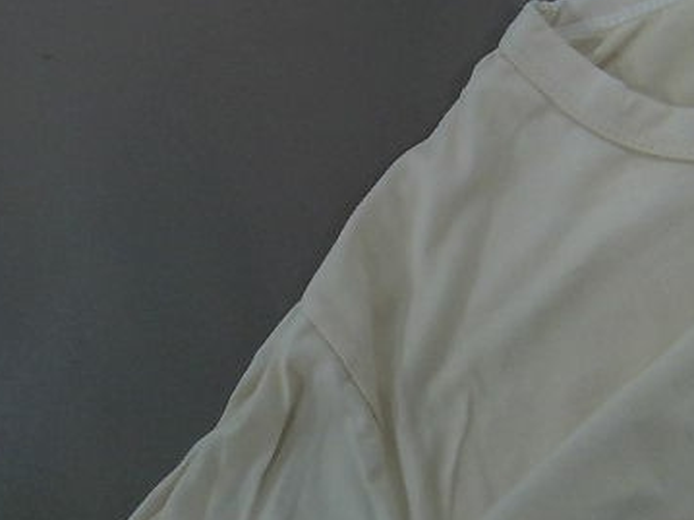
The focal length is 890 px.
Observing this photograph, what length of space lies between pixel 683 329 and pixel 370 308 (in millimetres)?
99

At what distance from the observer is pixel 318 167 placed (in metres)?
0.335

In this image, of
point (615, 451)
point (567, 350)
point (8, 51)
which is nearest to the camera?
point (615, 451)

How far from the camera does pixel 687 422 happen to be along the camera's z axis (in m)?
0.254

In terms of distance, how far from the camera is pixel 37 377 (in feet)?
1.180

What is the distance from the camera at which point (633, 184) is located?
11.42 inches

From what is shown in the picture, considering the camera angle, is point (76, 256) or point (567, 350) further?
point (76, 256)

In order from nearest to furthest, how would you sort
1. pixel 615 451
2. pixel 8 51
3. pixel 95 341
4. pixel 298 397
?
pixel 615 451 → pixel 298 397 → pixel 95 341 → pixel 8 51

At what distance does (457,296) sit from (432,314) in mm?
10

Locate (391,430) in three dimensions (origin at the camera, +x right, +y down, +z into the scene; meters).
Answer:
(0.015, 0.056, 0.300)

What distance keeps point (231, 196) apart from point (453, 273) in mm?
96

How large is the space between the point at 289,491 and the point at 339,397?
3.7 centimetres

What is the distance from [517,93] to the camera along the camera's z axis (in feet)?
1.002

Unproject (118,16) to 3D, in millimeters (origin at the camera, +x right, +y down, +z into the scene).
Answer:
(-101, -108, 388)

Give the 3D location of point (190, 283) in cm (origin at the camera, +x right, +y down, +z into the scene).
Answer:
(-6.1, 0.9, 34.4)

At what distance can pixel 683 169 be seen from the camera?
0.285m

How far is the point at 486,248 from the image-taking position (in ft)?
0.995

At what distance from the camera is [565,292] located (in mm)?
290

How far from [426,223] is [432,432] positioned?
0.070 metres

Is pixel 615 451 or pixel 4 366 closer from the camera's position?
pixel 615 451

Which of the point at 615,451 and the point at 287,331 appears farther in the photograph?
the point at 287,331

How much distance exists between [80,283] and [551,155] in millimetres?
193

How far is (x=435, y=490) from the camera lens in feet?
0.950
